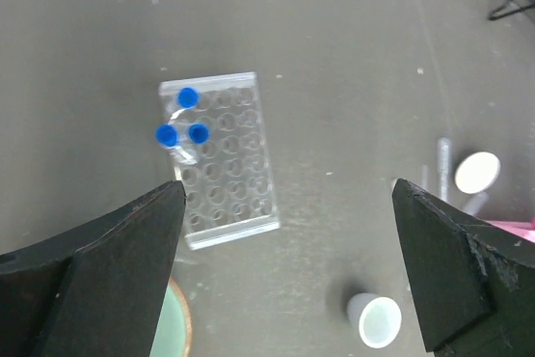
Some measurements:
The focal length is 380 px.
Q1. To push the small white cup-like dish at column 374, row 315 off the farther of the photo's left and right edges, which side of it do I poke, left or right? Return JSON.
A1. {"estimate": "right"}

Q2. Which side of the image centre has room free of the small white cup-like dish at column 374, row 315, left or right? Return JSON.
A2. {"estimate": "left"}

